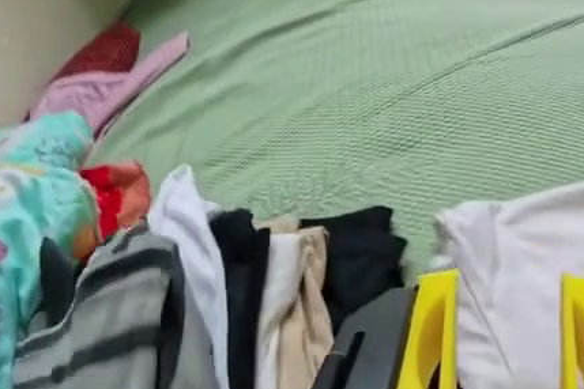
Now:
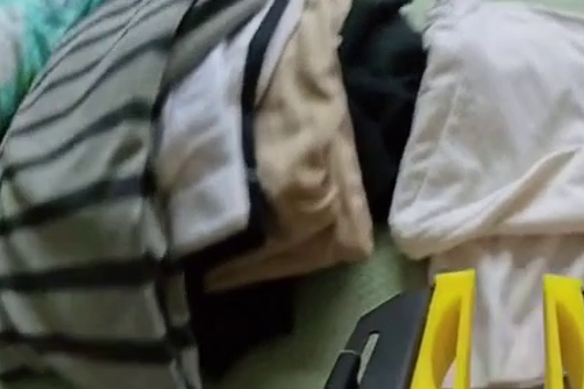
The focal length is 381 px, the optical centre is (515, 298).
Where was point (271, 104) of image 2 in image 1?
out of view
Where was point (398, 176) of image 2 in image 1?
out of view
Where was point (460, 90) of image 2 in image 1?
out of view
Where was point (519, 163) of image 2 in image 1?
out of view
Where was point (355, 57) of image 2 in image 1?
out of view
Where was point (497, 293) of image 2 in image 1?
out of view
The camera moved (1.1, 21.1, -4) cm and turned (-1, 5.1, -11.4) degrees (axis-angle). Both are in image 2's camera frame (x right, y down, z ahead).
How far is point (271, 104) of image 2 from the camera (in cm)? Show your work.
Same point in image 1: out of view, so can't triangulate
Depth by eye ≈ 15.4 cm
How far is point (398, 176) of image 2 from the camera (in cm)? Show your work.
Same point in image 1: out of view, so can't triangulate
Depth by eye ≈ 21.0 cm
